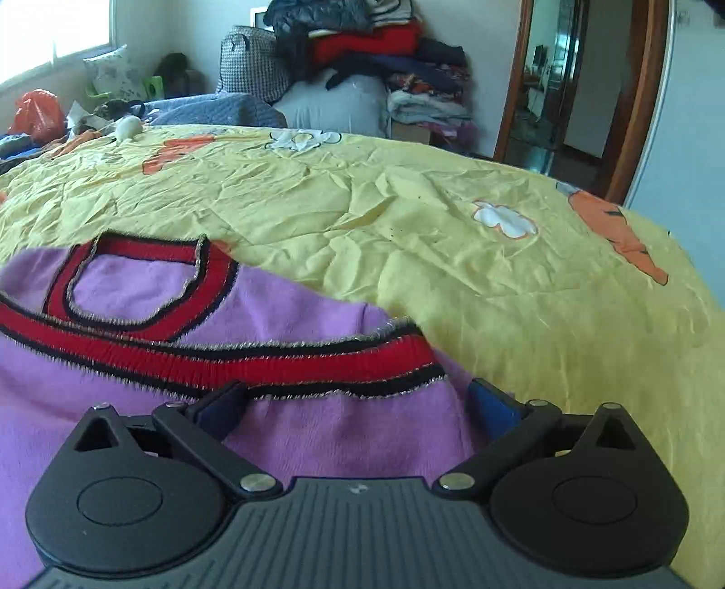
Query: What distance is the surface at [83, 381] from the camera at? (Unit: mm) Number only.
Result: 136
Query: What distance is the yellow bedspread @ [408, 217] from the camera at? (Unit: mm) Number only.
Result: 267
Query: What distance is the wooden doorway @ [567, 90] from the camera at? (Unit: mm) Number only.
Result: 2554
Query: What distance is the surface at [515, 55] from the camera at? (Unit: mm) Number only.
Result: 1452
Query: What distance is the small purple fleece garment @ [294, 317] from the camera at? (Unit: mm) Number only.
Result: 180
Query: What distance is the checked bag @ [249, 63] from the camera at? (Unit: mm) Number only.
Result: 1319
